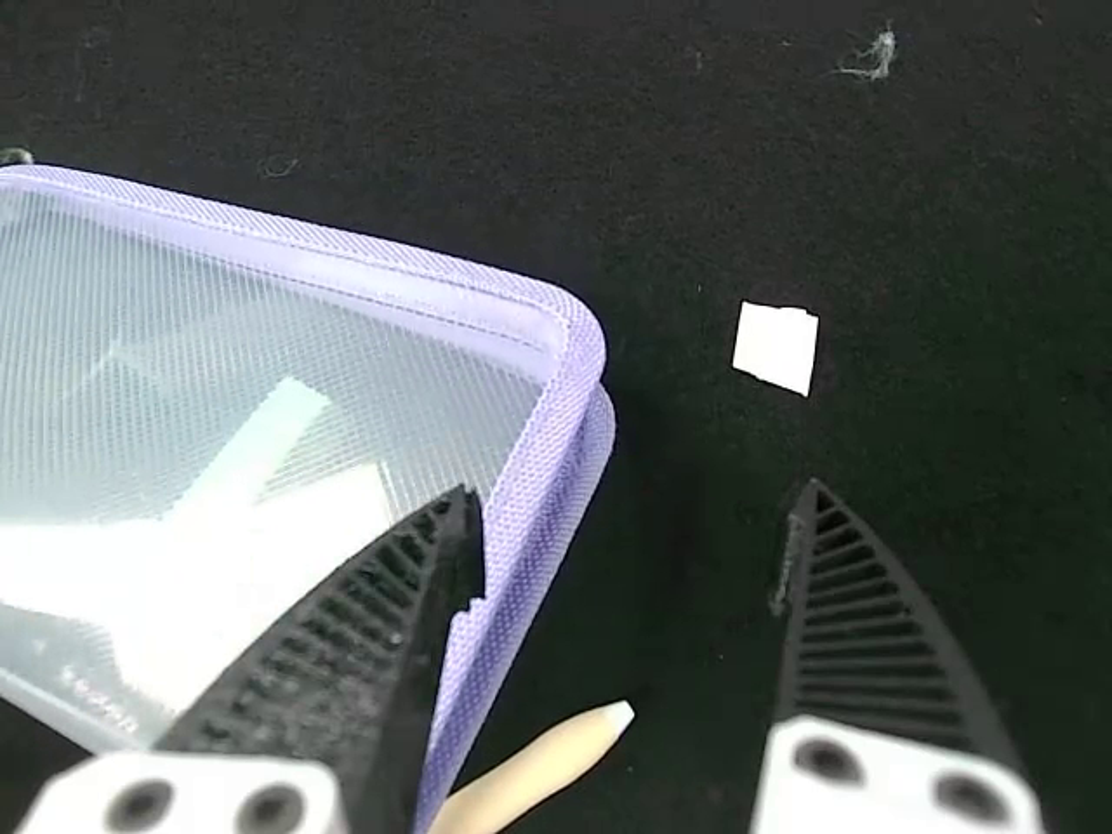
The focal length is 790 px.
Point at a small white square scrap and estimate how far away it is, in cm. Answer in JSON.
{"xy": [774, 348], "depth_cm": 20.7}
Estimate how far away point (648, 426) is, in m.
0.201
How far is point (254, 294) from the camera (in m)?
0.218
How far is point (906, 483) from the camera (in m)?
0.188
